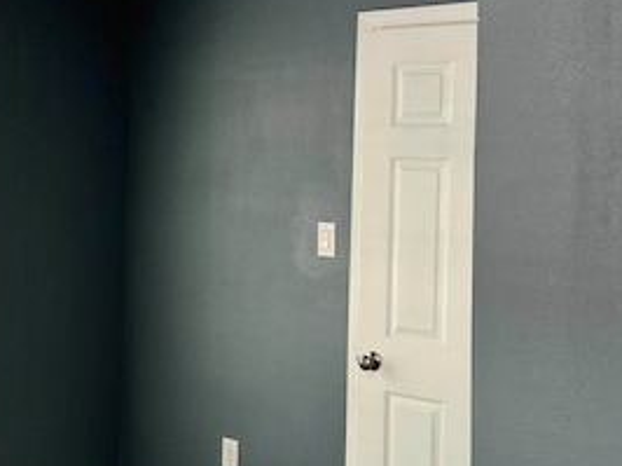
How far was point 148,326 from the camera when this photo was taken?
15.3 feet

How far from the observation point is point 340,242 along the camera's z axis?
13.3 feet

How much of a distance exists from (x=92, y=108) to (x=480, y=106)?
2.18 meters

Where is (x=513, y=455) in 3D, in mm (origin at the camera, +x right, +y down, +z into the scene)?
(478, 527, 2786)

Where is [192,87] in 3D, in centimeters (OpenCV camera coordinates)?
(-46, -57, 446)

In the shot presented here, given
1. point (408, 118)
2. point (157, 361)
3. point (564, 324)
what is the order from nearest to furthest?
point (564, 324)
point (408, 118)
point (157, 361)

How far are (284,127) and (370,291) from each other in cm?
70

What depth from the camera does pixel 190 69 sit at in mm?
4458

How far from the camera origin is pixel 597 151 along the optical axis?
2607 millimetres

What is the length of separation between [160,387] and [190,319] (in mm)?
332

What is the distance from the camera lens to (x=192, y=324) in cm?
451

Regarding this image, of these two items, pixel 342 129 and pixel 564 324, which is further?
pixel 342 129

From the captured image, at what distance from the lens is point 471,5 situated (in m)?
3.67

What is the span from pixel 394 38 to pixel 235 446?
5.45ft

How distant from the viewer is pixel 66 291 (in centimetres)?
449

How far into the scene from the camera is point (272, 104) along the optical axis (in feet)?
13.8

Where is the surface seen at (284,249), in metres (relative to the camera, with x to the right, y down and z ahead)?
(-0.10, 0.06, 4.22)

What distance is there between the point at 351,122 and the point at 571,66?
1.44 metres

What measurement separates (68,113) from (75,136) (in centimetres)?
10

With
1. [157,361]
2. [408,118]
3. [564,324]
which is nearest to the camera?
[564,324]

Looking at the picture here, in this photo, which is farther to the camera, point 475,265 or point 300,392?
point 300,392

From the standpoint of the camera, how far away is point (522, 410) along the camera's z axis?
109 inches
